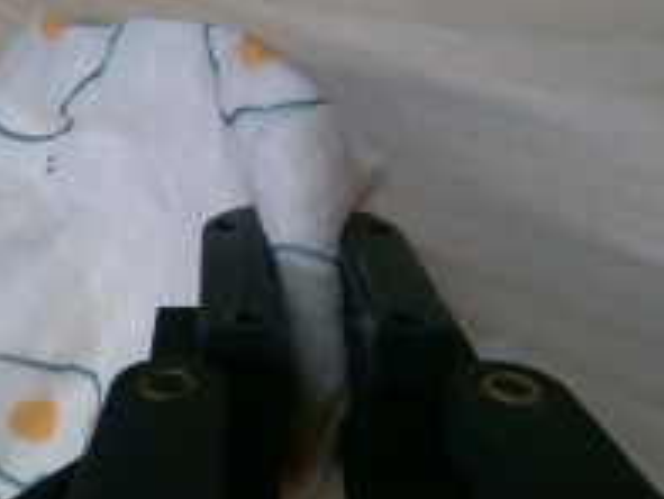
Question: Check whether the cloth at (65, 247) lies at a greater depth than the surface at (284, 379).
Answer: Yes.

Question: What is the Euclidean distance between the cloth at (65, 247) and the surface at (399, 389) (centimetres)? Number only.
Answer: 9.3

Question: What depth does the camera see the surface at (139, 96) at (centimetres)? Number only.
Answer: 14.8

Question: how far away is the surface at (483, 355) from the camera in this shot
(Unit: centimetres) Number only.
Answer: 13.2

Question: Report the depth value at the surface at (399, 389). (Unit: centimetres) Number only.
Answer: 7.7

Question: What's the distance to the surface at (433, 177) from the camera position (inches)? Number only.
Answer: 5.7

